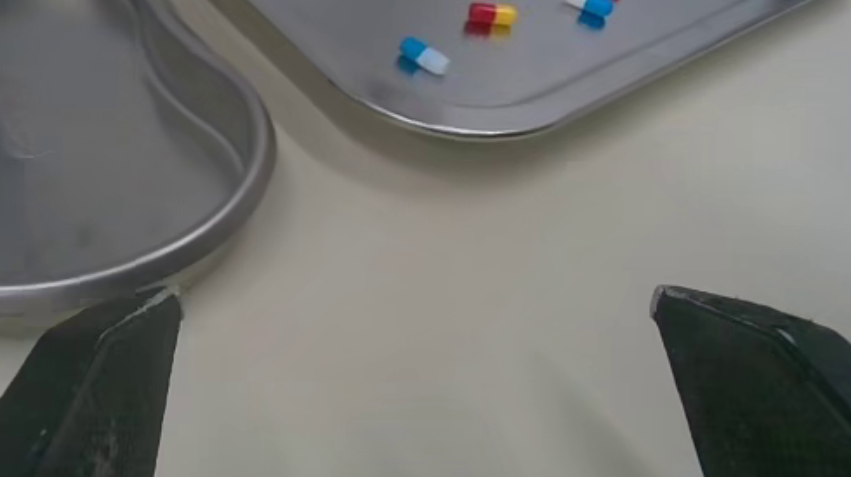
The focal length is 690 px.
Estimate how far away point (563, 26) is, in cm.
27.8
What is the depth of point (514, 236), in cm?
19.5
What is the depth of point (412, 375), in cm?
16.3
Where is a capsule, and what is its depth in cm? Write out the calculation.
Pixel: (414, 51)
Edges: (401, 42), (445, 68)
Span in pixels = sqrt((445 - 401)^2 + (68 - 42)^2) = 51 px
Real span ≈ 1.8 cm
Depth = focal length * real span / span in pixels = 690 * 1.8 / 51 = 24.4 cm
